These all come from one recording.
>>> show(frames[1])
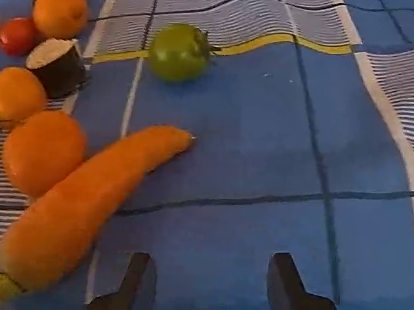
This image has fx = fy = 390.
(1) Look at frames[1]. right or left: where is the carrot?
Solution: Left
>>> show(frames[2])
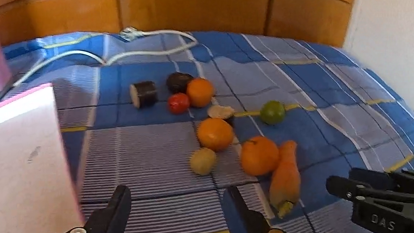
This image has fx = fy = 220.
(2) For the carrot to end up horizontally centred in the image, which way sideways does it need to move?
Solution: Left
